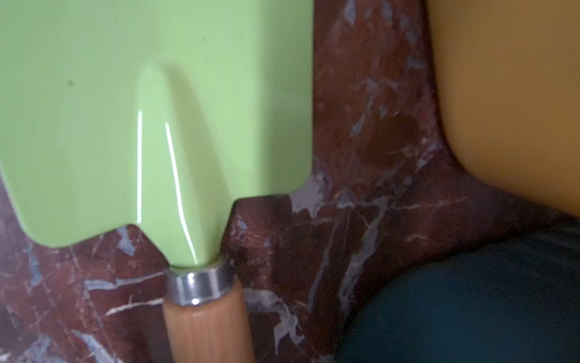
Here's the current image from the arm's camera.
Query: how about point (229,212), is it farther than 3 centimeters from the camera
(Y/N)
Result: Y
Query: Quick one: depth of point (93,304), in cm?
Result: Looks like 7.4 centimeters.
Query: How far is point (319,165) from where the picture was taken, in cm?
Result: The depth is 9.9 centimeters.
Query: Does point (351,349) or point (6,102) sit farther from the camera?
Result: Point (351,349) is further.
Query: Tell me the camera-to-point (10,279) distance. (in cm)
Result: Estimated at 6.3 centimeters.
